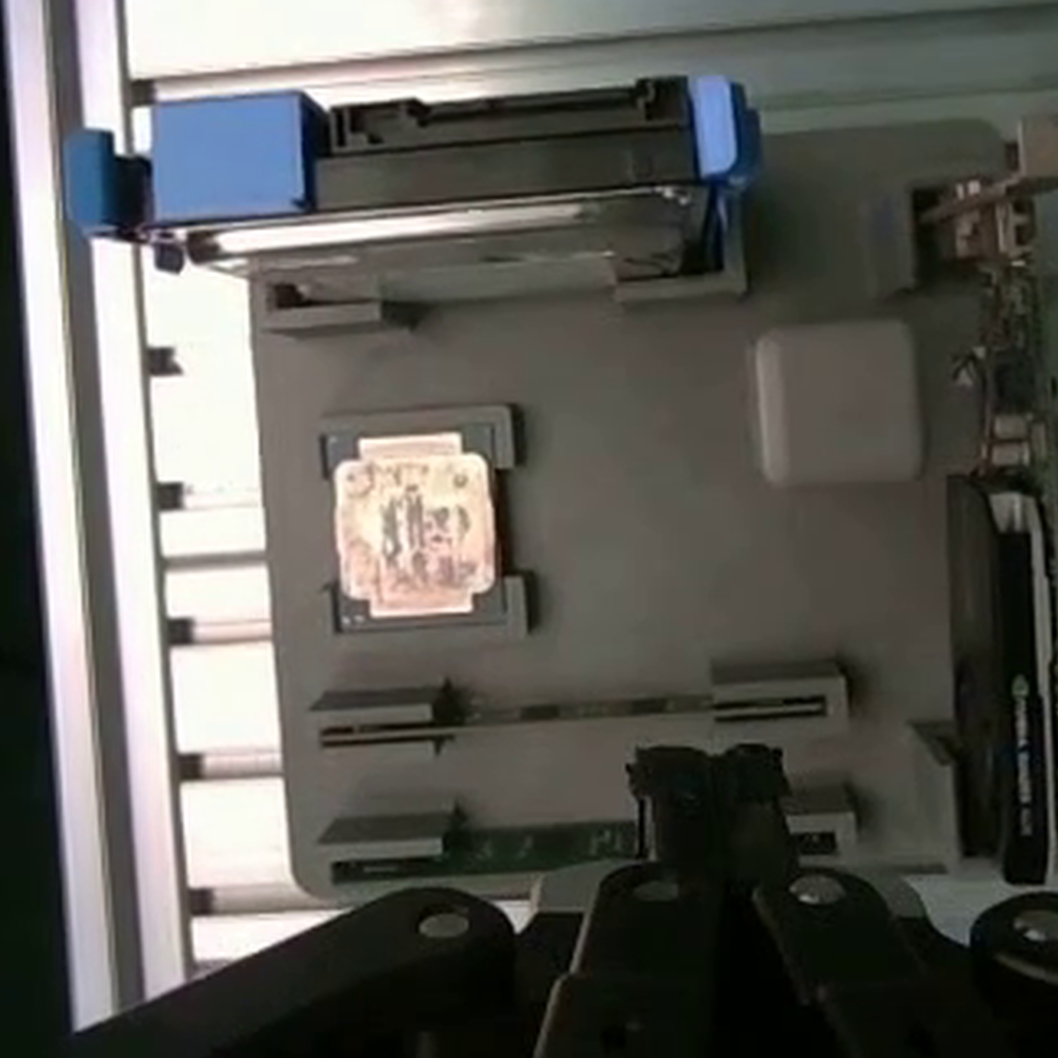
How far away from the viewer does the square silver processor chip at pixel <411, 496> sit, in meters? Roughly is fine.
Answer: 0.35m
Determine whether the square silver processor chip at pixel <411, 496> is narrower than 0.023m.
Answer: No
